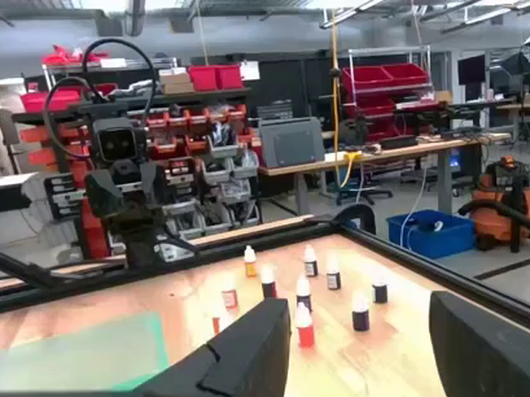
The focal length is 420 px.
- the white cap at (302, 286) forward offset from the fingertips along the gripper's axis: 37.7cm
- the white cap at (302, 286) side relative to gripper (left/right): left
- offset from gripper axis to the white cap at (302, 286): 3.5cm to the left, then 18.9cm down
